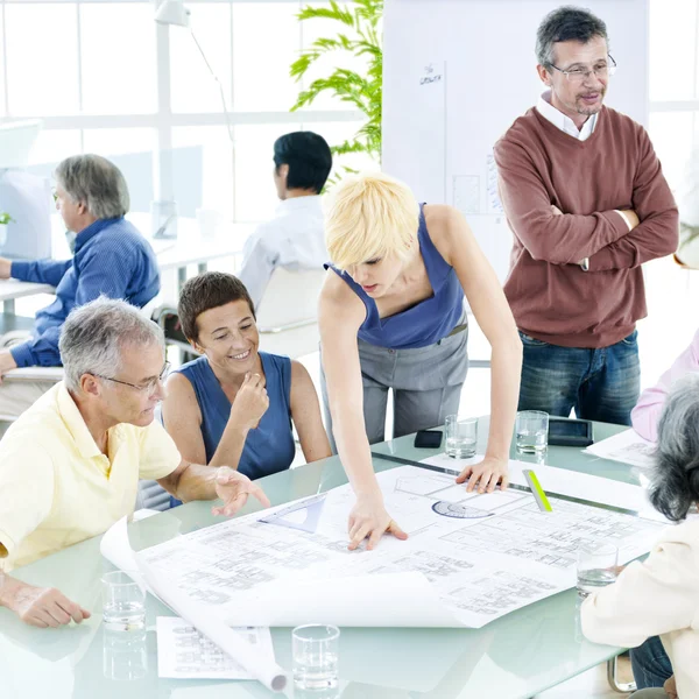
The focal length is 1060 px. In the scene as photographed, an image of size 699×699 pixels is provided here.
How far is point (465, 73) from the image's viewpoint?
14.4 feet

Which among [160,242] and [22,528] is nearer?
[22,528]

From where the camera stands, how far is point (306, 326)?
14.4 ft

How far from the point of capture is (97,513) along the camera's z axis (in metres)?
2.01

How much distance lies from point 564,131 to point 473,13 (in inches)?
68.7

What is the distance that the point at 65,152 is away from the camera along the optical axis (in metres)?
6.57

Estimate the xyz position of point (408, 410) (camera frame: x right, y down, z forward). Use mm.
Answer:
(149, 155, 2676)

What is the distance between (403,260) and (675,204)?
1.13m

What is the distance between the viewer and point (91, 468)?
2.00 meters

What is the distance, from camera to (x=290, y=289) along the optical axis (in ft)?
13.8

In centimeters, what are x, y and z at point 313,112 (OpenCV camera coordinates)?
(-23, -156, 695)

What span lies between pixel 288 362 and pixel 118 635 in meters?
1.21

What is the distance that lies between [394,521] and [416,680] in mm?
510

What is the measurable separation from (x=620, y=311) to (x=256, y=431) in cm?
102

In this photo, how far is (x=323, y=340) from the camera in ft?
7.10

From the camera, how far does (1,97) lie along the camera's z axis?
648cm

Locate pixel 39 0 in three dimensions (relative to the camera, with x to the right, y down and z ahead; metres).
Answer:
(-1.94, -2.18, 6.59)

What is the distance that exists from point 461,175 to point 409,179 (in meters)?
0.22

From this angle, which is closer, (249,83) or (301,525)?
(301,525)

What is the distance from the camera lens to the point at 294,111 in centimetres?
629

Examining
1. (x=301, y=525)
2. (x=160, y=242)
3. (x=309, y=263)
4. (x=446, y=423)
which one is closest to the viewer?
(x=301, y=525)

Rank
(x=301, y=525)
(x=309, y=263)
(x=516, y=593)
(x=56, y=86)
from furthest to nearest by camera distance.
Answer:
1. (x=56, y=86)
2. (x=309, y=263)
3. (x=301, y=525)
4. (x=516, y=593)

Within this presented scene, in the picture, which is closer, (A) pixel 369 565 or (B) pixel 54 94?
(A) pixel 369 565
